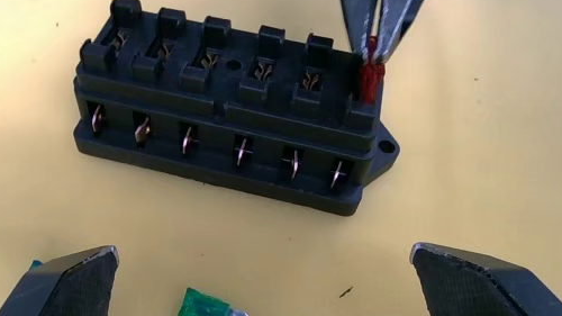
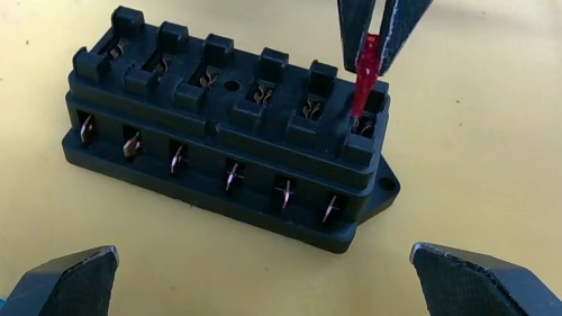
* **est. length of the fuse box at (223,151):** 11cm
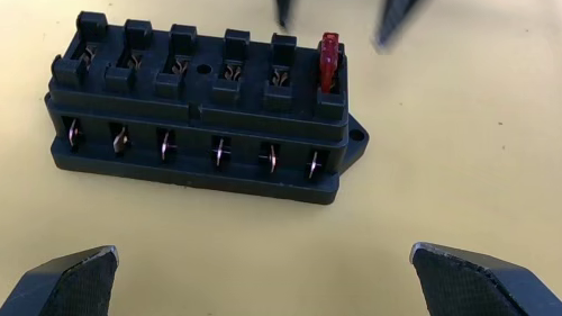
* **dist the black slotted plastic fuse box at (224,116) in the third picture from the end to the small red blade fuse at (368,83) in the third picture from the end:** 4cm
